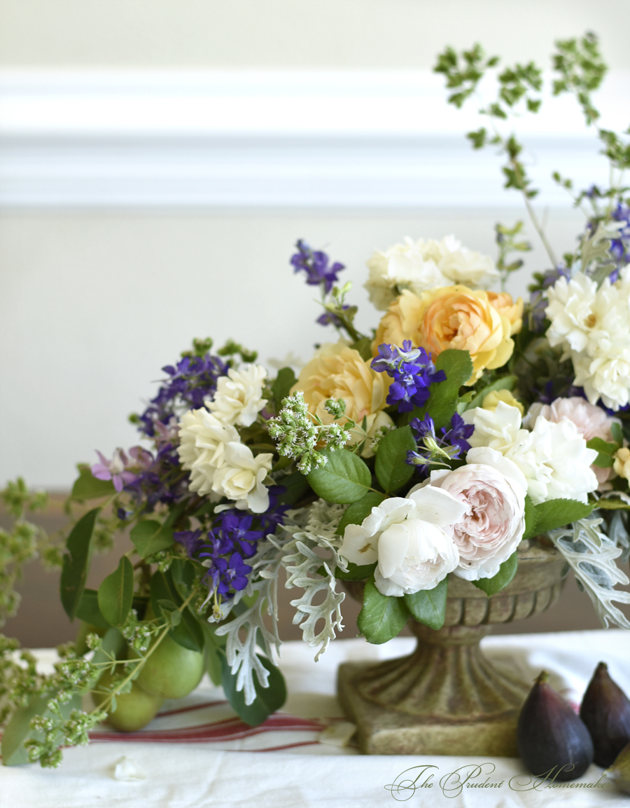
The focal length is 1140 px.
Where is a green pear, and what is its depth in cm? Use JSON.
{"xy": [129, 706], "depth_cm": 77.6}
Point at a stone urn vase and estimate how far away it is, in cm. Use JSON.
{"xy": [451, 673], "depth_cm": 77.0}
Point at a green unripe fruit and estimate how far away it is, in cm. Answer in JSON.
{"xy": [171, 670], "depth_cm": 75.6}
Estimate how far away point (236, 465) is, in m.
0.69
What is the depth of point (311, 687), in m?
0.87
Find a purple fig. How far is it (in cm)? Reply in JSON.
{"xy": [551, 734], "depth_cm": 69.6}
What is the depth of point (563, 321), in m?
0.71
